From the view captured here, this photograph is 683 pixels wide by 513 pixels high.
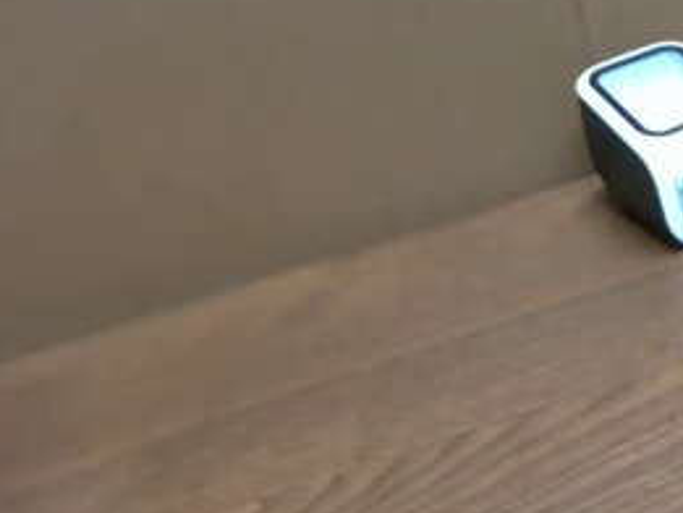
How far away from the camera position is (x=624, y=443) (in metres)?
0.35

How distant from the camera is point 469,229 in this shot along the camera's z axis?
606mm

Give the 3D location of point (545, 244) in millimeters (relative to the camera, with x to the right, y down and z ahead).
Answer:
(134, -8, 545)

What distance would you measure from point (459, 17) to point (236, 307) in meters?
0.25

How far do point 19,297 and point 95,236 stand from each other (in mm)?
78

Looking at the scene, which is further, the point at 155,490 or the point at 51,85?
the point at 51,85

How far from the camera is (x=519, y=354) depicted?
444mm

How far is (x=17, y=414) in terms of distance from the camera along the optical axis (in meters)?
0.59

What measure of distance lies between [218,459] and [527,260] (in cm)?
22.1

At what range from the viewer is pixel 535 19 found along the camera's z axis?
0.58 meters

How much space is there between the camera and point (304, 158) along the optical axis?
637 millimetres

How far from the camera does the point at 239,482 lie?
43.3 centimetres

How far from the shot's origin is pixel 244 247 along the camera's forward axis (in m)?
0.67

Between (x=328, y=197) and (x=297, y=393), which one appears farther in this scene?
(x=328, y=197)

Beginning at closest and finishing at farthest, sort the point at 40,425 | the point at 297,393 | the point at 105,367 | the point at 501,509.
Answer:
the point at 501,509 < the point at 297,393 < the point at 40,425 < the point at 105,367

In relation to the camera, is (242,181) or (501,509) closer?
(501,509)

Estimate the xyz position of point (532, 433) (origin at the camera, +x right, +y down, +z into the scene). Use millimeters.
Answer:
(88, 82, 382)

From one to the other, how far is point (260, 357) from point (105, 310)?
7.86 inches

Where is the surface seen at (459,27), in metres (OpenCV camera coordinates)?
(0.083, -0.158, 0.590)

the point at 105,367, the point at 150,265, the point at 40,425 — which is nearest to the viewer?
the point at 40,425

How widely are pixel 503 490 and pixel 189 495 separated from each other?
0.17 m

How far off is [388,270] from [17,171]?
270mm

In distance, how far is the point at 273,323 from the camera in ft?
1.90
